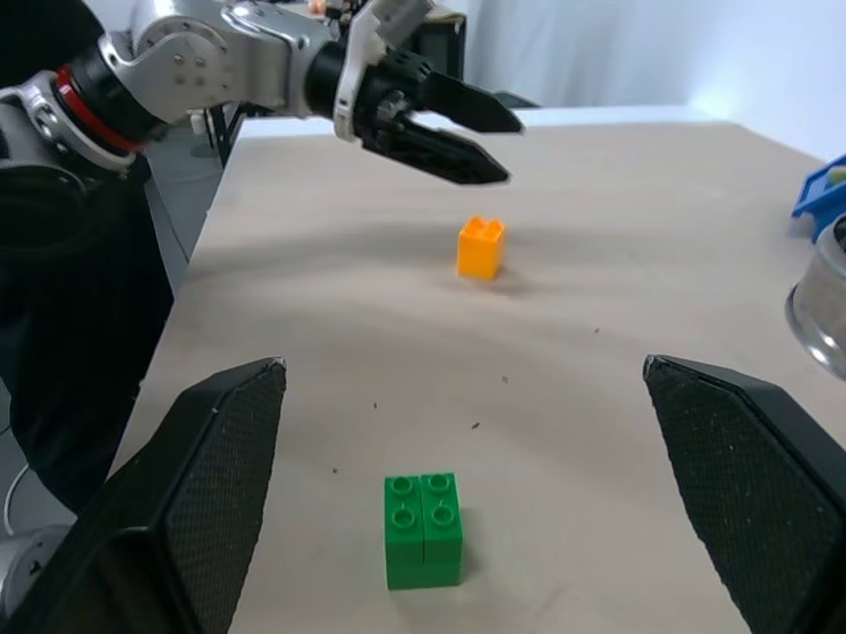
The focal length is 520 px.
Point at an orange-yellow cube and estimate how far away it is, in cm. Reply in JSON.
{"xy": [483, 237], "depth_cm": 40.6}
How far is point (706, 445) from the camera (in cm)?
8.1
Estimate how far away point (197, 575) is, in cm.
6.2
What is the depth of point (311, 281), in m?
0.40
